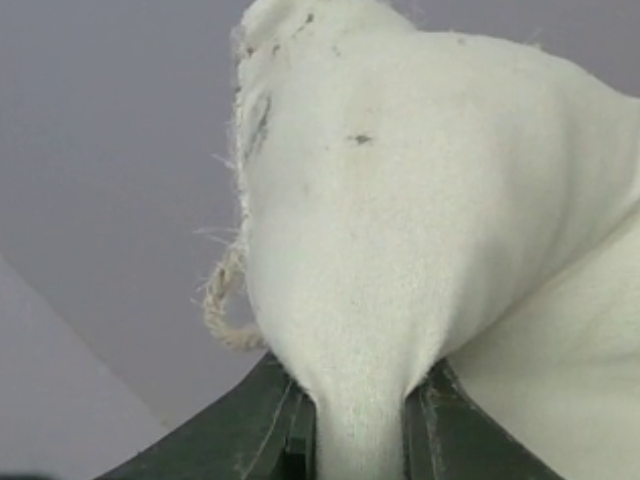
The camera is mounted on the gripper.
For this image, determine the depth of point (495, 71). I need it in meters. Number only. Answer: 0.15
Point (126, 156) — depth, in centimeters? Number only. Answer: 46
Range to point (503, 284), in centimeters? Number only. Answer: 13
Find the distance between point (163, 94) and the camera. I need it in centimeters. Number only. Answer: 44
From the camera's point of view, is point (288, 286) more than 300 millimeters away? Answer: No
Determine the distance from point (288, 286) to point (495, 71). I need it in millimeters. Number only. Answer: 59
